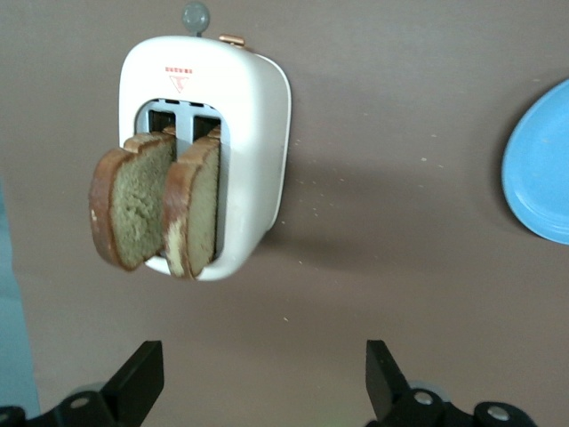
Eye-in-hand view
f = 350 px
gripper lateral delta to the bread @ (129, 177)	Left by 0.111m.
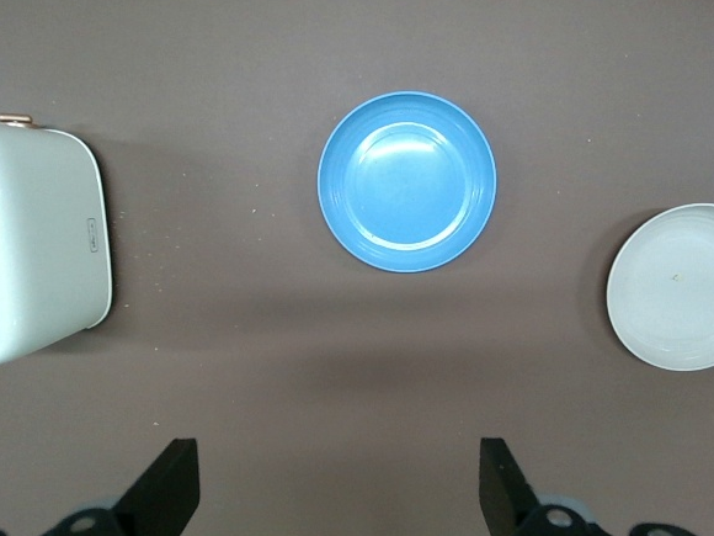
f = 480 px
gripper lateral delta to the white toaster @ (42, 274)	Left by 0.300m.
